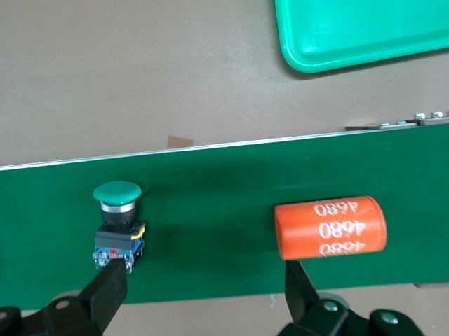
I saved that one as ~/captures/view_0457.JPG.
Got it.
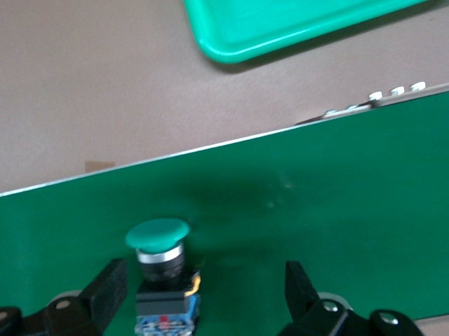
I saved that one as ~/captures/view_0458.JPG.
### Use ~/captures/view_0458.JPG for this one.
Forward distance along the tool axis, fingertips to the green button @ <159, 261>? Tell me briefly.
0.8 cm more.

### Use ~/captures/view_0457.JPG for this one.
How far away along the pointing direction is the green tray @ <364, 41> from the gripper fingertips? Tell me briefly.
Approximately 14.2 cm.

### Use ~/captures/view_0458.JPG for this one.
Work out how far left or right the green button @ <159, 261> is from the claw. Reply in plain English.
3.1 cm to the left to line up with the green button @ <159, 261>.

